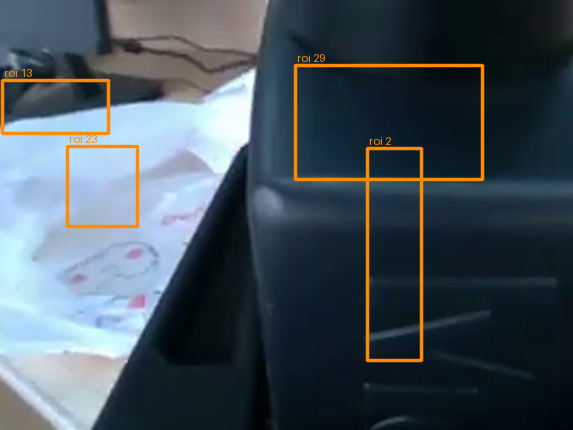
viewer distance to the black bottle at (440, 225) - 6.0 centimeters
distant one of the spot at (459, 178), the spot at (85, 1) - The spot at (85, 1)
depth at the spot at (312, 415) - 7.7 centimeters
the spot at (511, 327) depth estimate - 6.7 centimeters
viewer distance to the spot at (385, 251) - 6.2 centimeters
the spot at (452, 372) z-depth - 7.1 centimeters
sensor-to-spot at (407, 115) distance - 6.5 centimeters
